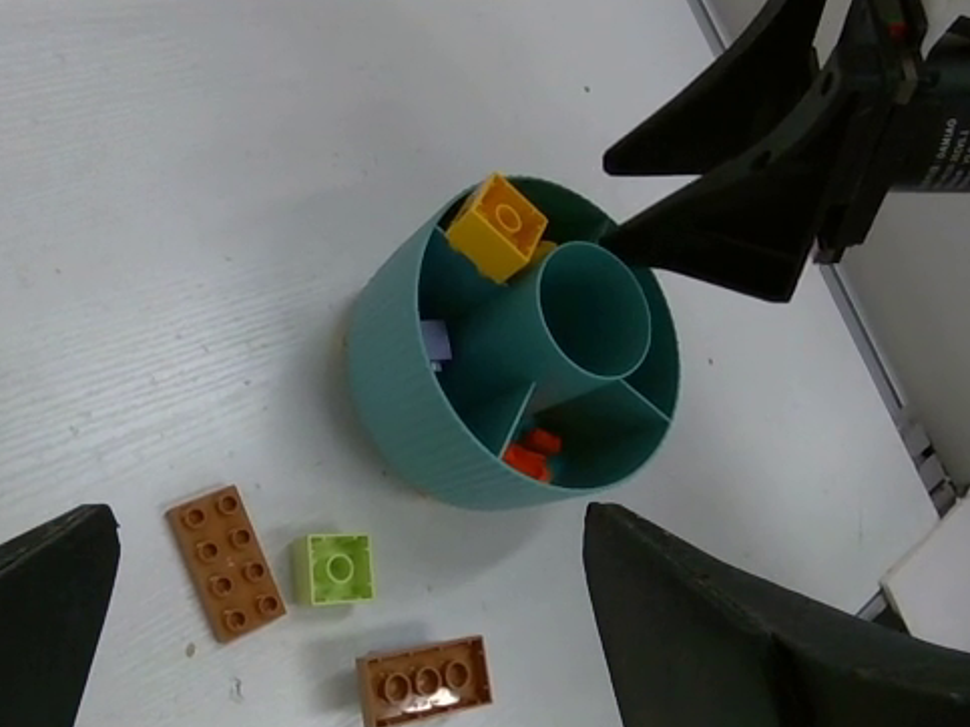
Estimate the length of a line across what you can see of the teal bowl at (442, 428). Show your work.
Real span ≈ 14.6 cm
Edge pixels: (415, 234), (610, 484)
Apparent span = √((610 − 415)² + (484 − 234)²) = 317 px
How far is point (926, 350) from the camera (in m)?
0.659
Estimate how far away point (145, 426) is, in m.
0.354
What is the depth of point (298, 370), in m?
0.396
